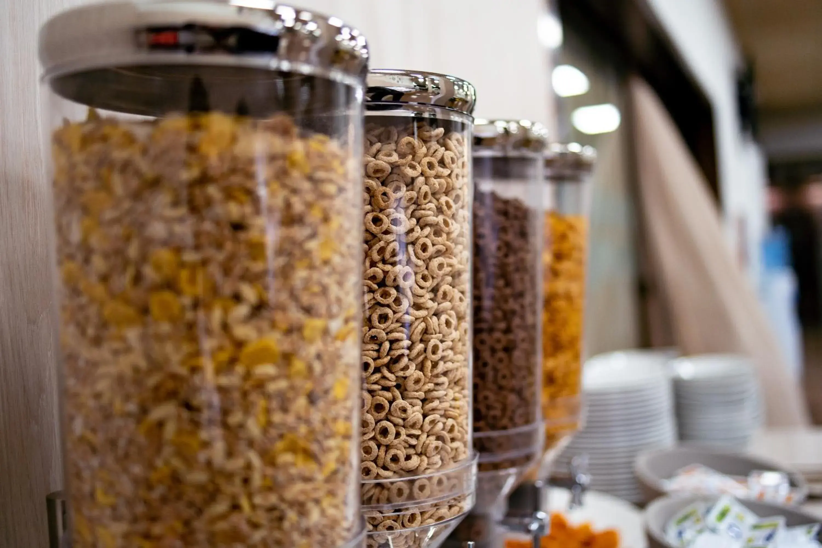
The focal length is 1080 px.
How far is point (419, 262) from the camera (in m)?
1.015
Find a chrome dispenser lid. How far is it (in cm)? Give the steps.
Pixel: (420, 90)
Endpoints: (367, 83), (476, 96)
Size in pixels = √((476 − 367)² + (96 − 83)²) = 110 px
Real size ≈ 10.3 cm
Distance from the camera = focal length × real size / size in pixels = 1080 × 10.3 / 110 = 101.1 cm
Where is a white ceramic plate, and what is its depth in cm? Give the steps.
Pixel: (622, 372)
Endpoints: (582, 374), (664, 370)
Size in pixels = √((664 − 582)² + (374 − 370)²) = 82 px
Real size ≈ 16.8 cm
Distance from the camera = focal length × real size / size in pixels = 1080 × 16.8 / 82 = 221.3 cm
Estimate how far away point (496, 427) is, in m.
1.156
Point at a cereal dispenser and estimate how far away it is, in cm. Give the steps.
Pixel: (563, 293)
Endpoints: (546, 476), (573, 143)
Size in pixels = √((573 − 546)² + (476 − 143)²) = 334 px
Real size ≈ 40.7 cm
Distance from the camera = focal length × real size / size in pixels = 1080 × 40.7 / 334 = 131.6 cm
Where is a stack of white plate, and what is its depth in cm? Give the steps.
Pixel: (623, 418)
Endpoints: (602, 490), (641, 351)
Size in pixels = √((641 − 602)² + (490 − 351)²) = 144 px
Real size ≈ 26.6 cm
Distance from the camera = focal length × real size / size in pixels = 1080 × 26.6 / 144 = 199.5 cm
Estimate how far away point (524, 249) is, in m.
1.190
